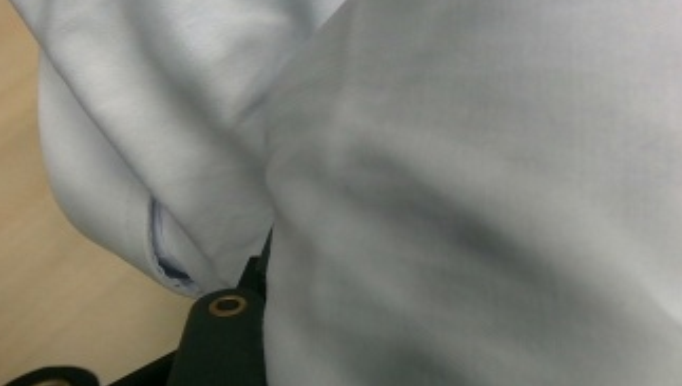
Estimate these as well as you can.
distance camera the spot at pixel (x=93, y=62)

11 cm

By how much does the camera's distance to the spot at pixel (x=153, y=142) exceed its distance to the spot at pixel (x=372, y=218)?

3 cm

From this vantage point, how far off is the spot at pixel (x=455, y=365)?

6 cm

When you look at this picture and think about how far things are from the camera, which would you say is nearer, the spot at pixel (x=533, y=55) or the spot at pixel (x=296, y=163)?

the spot at pixel (x=533, y=55)

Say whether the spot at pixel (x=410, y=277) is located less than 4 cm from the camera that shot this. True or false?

false

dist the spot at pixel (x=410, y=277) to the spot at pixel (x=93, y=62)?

9 cm

